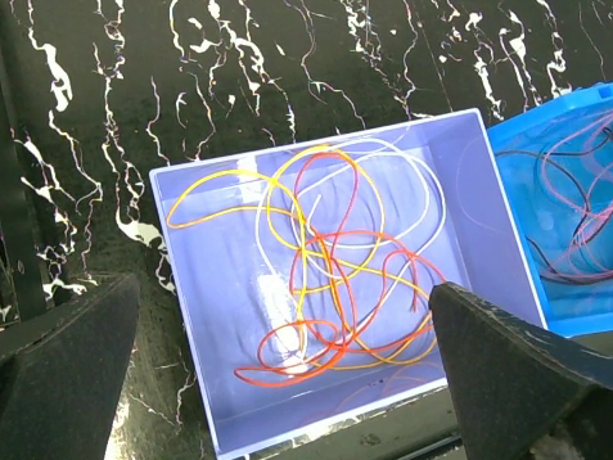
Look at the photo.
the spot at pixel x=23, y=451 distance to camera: 8.2 cm.
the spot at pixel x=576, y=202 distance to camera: 43.7 cm.
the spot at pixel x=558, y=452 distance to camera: 8.4 cm.
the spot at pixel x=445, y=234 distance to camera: 39.8 cm.
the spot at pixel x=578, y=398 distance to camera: 7.8 cm.
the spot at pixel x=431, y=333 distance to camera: 38.0 cm.
